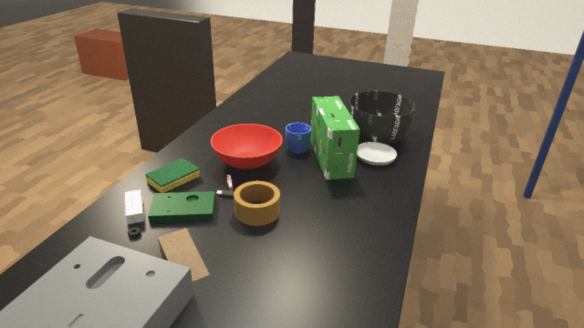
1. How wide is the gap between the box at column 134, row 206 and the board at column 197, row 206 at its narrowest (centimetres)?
1.1 cm
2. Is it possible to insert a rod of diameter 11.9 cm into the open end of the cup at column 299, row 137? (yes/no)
no
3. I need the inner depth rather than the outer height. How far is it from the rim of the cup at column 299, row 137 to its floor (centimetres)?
6.0 cm
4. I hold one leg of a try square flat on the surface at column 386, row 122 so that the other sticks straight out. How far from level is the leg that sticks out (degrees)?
2°
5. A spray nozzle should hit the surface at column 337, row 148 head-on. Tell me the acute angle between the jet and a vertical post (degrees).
90°
